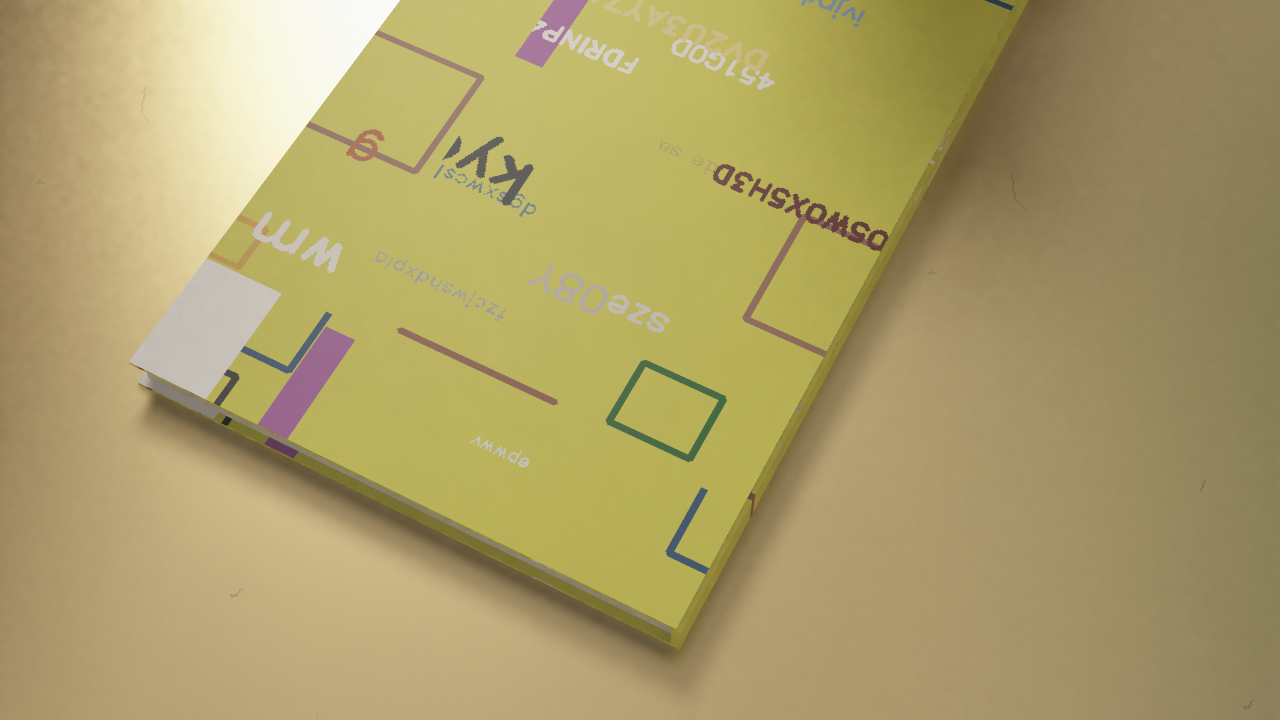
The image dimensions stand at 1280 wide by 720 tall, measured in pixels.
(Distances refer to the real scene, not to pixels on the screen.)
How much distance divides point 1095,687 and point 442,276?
16.3 centimetres

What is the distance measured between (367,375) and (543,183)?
62mm

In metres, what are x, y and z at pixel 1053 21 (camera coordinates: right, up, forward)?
(0.102, 0.083, 0.471)

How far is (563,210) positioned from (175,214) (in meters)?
0.090

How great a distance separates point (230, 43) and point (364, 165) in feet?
0.188

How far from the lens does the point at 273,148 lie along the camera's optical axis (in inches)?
17.68

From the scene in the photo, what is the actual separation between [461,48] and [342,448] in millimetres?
108

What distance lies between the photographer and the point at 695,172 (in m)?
0.435

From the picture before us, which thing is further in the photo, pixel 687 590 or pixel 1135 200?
pixel 1135 200

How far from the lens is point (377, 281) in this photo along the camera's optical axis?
16.51 inches

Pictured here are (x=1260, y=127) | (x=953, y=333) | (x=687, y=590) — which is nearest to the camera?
(x=687, y=590)

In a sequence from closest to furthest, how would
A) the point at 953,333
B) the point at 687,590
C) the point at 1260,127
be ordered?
the point at 687,590, the point at 953,333, the point at 1260,127

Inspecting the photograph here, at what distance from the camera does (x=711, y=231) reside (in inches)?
16.81

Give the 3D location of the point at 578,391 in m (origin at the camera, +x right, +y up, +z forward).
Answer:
(-0.013, -0.007, 0.407)

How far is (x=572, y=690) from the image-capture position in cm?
38.4

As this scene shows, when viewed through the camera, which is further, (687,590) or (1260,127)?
(1260,127)

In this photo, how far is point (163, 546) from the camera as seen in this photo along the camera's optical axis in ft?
1.308

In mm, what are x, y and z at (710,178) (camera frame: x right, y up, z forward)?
(16, 41, 434)

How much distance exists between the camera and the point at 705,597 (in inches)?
15.44

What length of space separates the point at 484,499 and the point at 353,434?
0.032 metres

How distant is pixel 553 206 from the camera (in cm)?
43.0

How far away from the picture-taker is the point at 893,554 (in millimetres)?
400
